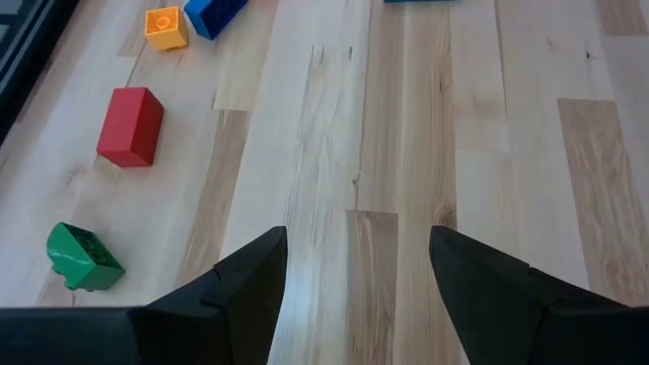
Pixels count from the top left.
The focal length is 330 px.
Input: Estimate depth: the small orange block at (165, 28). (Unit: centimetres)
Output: Approx. 31 centimetres.
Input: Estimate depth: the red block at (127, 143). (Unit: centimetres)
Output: Approx. 25 centimetres.
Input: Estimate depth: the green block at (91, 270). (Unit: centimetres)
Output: Approx. 22 centimetres.
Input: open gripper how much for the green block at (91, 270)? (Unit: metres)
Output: Approx. 0.03 metres.
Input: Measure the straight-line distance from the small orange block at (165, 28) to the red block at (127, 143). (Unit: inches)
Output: Approx. 5 inches.
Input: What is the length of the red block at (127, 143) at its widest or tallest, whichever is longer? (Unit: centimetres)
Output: Approx. 7 centimetres.
